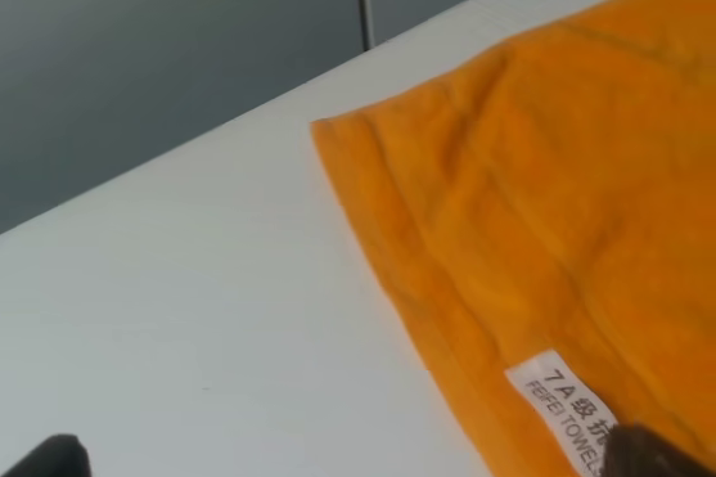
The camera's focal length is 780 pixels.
Is the gripper currently to the right of the orange towel at [536, 189], so that it must move left? Write 1 for yes and 0 for no.
0
Is the gripper going to be short of the orange towel at [536, 189] even after moving 61 centimeters in the direction it points? Write 1 for yes and 0 for no.
0
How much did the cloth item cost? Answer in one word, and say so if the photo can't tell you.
Unknown
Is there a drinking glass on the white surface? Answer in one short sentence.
No, there is no drinking glass on the white surface.
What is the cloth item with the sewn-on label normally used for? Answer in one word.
Drying
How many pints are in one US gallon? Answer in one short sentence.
There are 8 pints in one US gallon.
